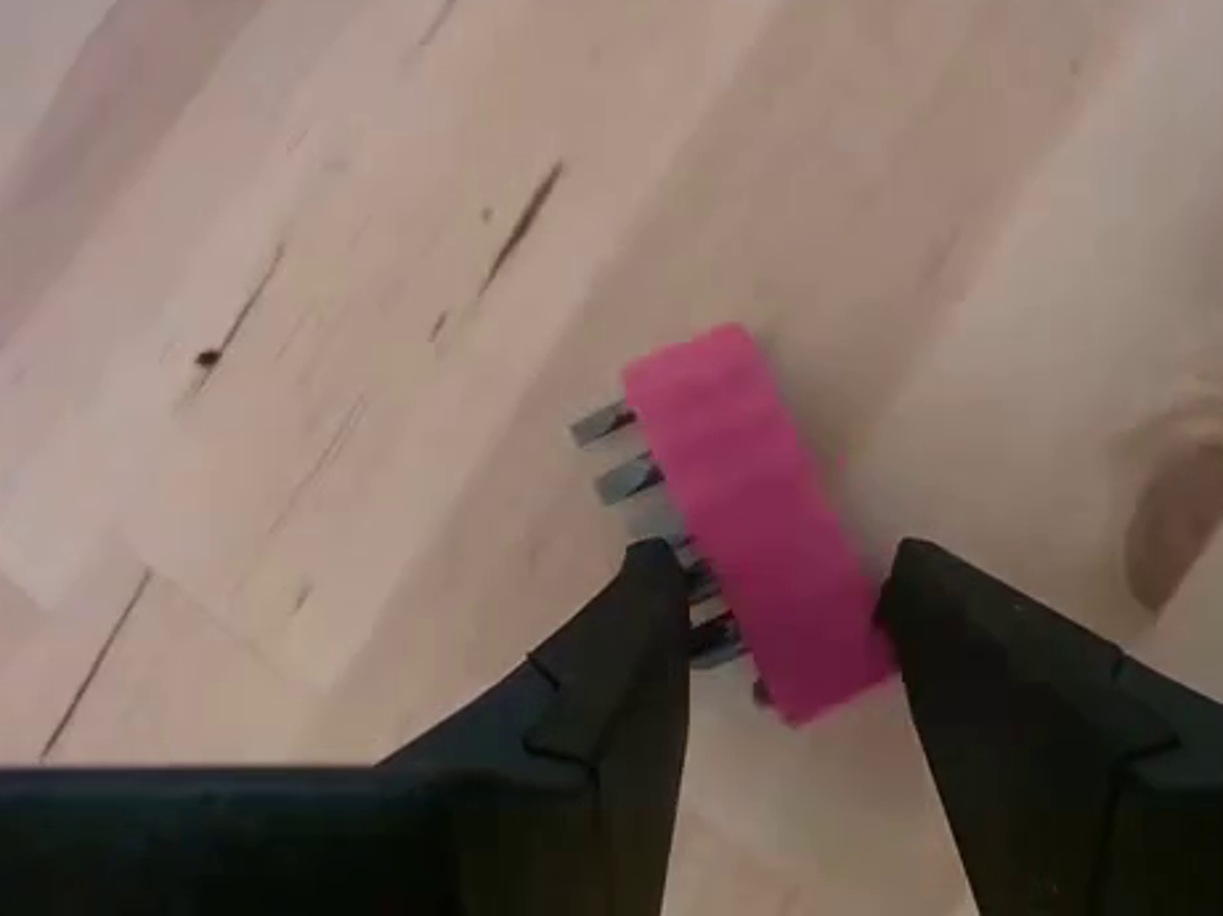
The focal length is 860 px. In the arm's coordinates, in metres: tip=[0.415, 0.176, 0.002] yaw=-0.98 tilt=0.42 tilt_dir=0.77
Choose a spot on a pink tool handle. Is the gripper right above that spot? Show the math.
Pink tool handle: at (744, 489)
Spot straight below the gripper: (796, 596)
Error right in the picture ~ -0.006 m
Error up in the picture ~ 0.014 m
Picture right, in the arm's axes = (cos(yaw), sin(yaw)) = (cos(-0.98), sin(-0.98)) = (0.557, -0.830)
Picture up, in the arm's axes = (-sin(yaw), cos(yaw)) = (0.830, 0.557)
Move = error right * picture right + error up * picture up = -0.006 * (0.557, -0.830) + 0.014 * (0.830, 0.557) = (0.008, 0.013) m
Target = tip + move = (0.415, 0.176) + (0.008, 0.013) = (0.423, 0.189) m
Length of the move = sqrt(0.008**2 + 0.013**2) = 0.015 m
Lined up (within 0.02 m)? 0.015 < 0.02, so yes
